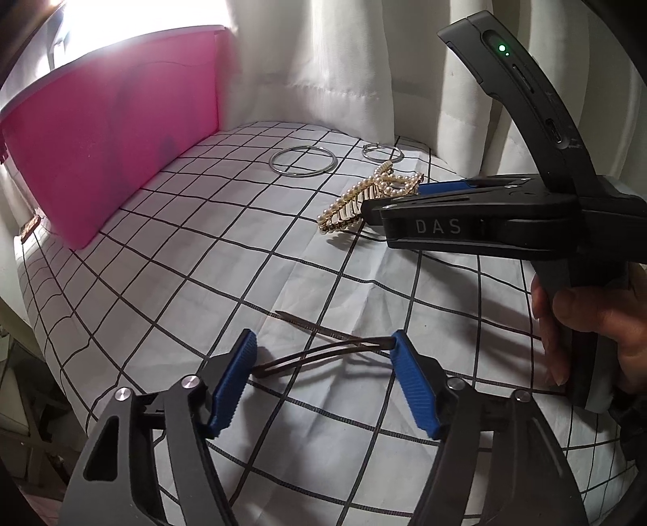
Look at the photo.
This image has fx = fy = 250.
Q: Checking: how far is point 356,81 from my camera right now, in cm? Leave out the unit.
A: 22
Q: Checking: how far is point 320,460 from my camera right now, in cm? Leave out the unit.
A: 9
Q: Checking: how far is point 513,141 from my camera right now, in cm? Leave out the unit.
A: 18
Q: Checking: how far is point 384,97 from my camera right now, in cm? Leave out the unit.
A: 23
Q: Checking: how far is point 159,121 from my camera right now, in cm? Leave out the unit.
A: 21
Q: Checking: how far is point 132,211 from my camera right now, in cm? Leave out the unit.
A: 20
